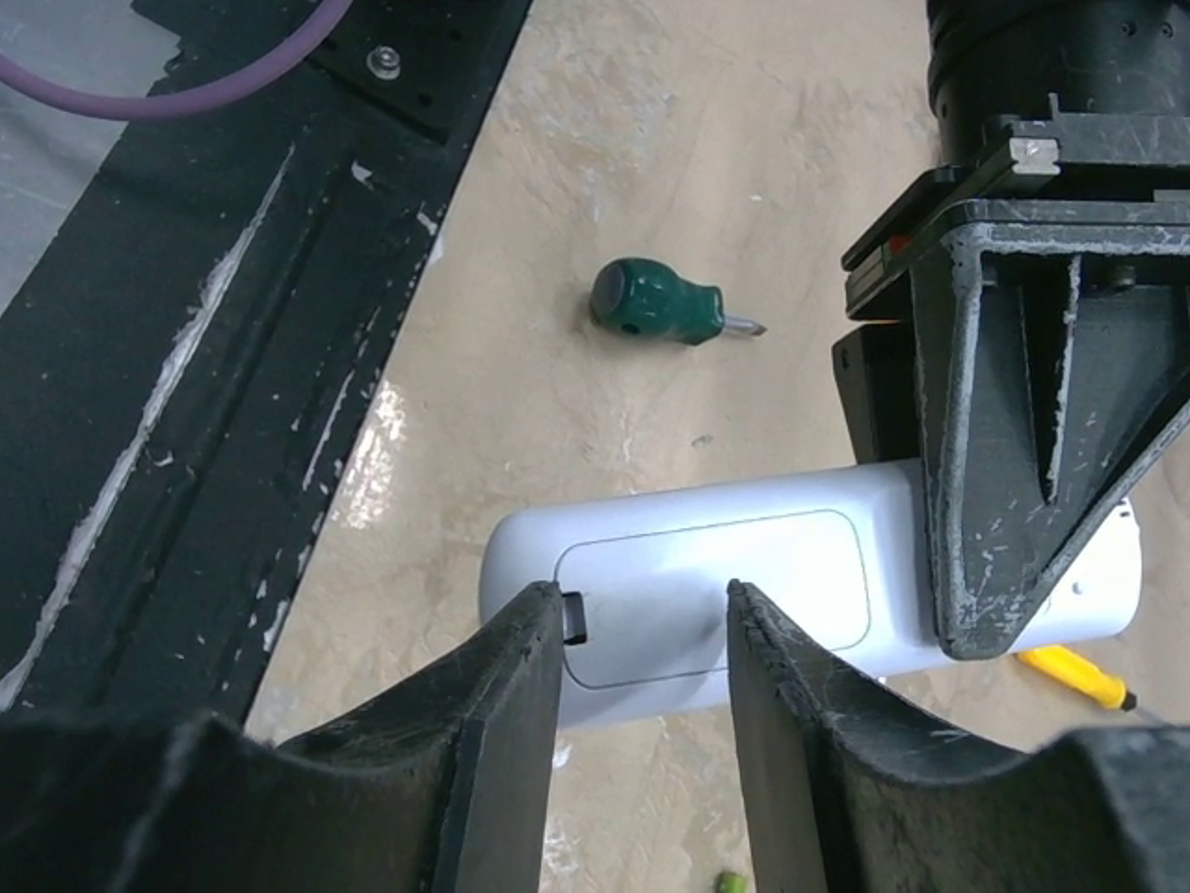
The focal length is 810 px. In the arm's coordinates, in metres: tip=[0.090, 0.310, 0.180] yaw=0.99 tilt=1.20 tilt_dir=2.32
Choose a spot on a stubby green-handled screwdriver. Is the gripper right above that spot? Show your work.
Stubby green-handled screwdriver: at (649, 302)
Spot straight below the gripper: (640, 601)
Error right in the image ≈ 0.077 m
Error up in the image ≈ 0.145 m
Image right, in the arm's axes = (cos(yaw), sin(yaw)) = (cos(0.99), sin(0.99)) = (0.549, 0.836)
Image up, in the arm's axes = (-sin(yaw), cos(yaw)) = (-0.836, 0.549)
Move = error right × image right + error up × image up = 0.077 × (0.549, 0.836) + 0.145 × (-0.836, 0.549) = (-0.079, 0.144) m
Target = tip + move = (0.090, 0.310) + (-0.079, 0.144) = (0.011, 0.454) m
Distance to move = √((-0.079)² + 0.144²) = 0.164 m
Lined up (within 0.02 m)? 0.164 ≥ 0.02, so no
